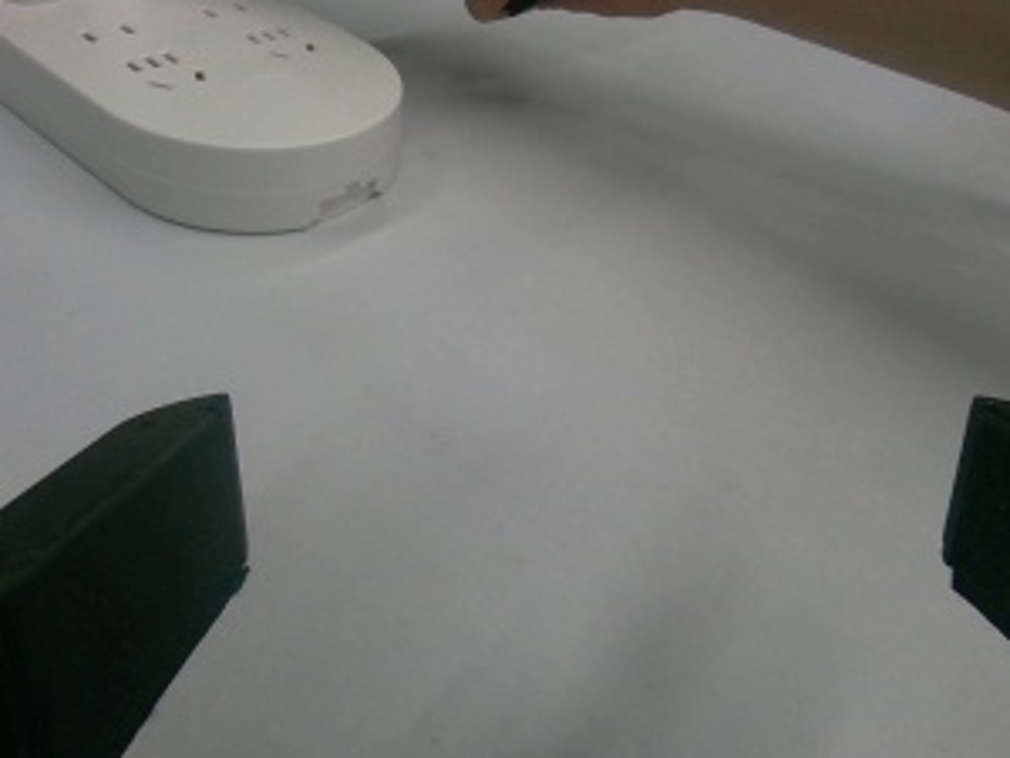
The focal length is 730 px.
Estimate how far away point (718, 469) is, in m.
0.194
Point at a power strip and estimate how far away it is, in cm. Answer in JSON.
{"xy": [210, 96], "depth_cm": 22.0}
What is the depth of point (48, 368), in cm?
17.6
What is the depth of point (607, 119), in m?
0.324
